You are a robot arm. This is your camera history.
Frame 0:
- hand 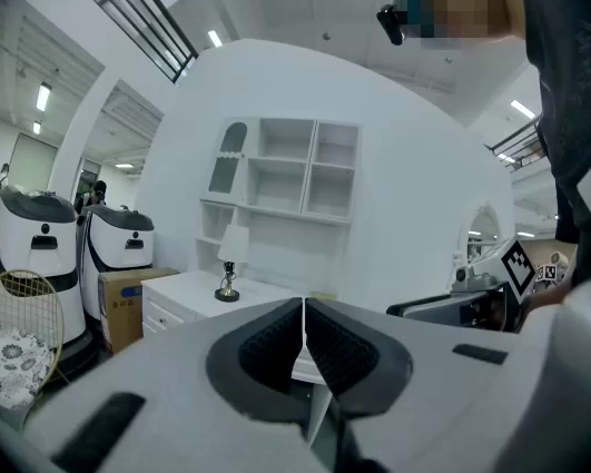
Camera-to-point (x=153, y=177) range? roughly 1.46 metres
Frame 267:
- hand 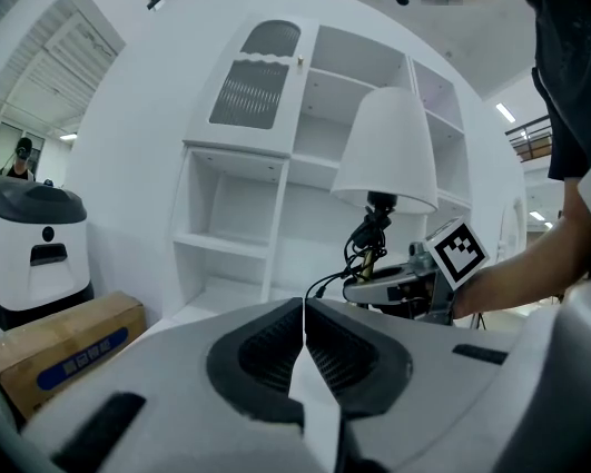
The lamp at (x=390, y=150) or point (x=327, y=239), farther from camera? point (x=327, y=239)
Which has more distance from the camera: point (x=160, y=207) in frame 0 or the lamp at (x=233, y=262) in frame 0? point (x=160, y=207) in frame 0
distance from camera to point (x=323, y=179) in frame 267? roughly 0.52 metres
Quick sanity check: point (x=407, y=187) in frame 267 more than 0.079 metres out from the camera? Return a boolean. true
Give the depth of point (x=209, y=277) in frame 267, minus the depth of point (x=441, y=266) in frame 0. -0.38 metres
